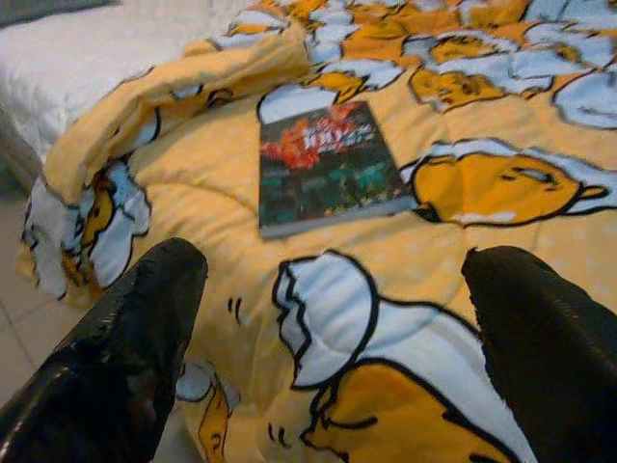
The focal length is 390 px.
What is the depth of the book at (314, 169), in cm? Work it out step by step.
Actual size ≈ 13.4 cm
Endpoints: (261, 181), (391, 153)
Size in pixels = √((391 − 261)² + (181 − 153)²) = 133 px
Depth = focal length × actual size ÷ size in pixels = 390 × 13.4 ÷ 133 = 39.3 cm
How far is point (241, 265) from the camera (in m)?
0.340
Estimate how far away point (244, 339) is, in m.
0.345
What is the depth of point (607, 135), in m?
0.403
